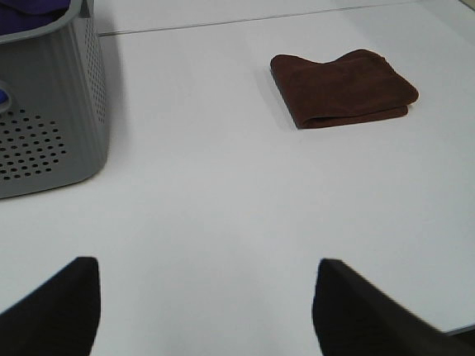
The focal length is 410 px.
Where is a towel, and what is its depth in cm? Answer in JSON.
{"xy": [343, 87], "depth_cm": 57.6}
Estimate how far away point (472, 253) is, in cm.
41.4
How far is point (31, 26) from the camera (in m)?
0.504
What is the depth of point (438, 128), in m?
0.537
